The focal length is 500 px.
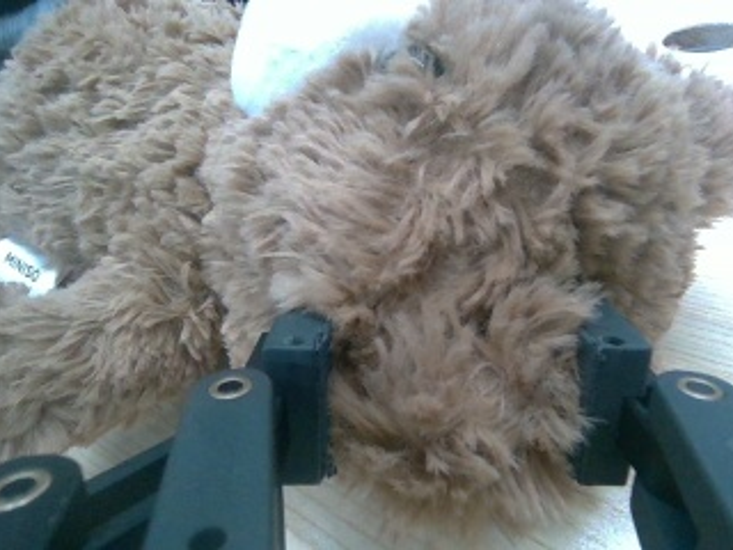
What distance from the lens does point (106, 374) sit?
0.467ft

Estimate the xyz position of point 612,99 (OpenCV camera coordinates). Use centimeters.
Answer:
(4.2, -3.0, 8.3)

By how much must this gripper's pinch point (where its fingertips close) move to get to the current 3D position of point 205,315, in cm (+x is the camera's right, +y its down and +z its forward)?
(-6.3, 0.4, 4.1)

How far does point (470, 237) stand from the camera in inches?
3.32

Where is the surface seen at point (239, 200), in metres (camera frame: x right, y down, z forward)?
(-0.025, -0.015, 0.101)

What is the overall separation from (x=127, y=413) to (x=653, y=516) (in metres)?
0.138

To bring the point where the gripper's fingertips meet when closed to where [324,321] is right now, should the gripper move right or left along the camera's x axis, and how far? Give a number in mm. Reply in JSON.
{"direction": "left", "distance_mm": 21}

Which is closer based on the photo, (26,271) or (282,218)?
(282,218)

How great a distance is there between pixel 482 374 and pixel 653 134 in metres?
0.051

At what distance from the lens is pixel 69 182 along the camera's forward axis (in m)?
0.171

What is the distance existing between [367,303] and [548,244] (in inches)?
1.28

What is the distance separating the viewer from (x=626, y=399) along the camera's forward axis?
76 mm

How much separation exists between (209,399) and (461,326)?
0.136 ft

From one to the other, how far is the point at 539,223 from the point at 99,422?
133 millimetres

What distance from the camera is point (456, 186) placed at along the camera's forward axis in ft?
0.276

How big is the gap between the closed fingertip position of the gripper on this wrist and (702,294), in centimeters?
11.2

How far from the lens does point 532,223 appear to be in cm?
8.3

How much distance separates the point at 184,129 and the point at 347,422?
4.73 inches

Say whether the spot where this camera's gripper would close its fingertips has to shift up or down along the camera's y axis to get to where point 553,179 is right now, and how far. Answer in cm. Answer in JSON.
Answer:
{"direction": "up", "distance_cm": 2.5}

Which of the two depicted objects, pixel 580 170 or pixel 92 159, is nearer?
pixel 580 170

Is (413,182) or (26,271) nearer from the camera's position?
(413,182)

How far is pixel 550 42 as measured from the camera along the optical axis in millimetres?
85

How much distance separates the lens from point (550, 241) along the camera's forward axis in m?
0.083

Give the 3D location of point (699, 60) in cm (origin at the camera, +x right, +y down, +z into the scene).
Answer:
(19.8, -12.7, 28.3)

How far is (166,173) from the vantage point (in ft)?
0.517
